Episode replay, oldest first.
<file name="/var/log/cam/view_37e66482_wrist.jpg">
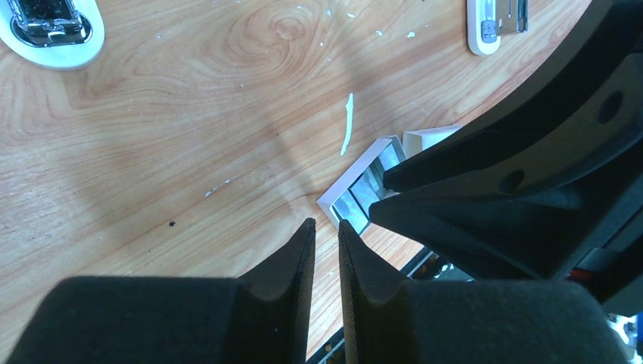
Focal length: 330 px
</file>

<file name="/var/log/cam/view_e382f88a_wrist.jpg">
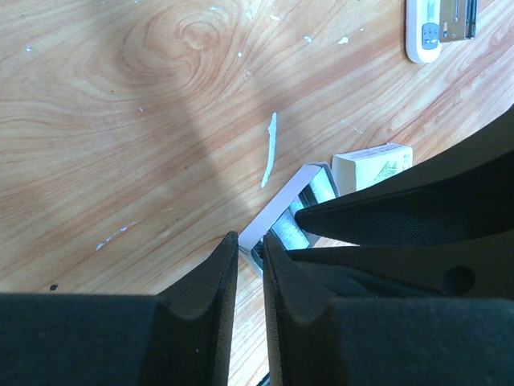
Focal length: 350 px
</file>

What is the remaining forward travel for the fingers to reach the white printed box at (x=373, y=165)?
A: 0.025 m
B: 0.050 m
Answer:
B
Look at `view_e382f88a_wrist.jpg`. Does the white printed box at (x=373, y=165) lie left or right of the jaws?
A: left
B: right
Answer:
B
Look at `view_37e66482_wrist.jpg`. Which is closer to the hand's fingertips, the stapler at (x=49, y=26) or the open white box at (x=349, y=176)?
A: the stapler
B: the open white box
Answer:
B
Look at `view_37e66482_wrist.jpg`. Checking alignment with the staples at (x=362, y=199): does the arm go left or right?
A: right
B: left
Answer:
A
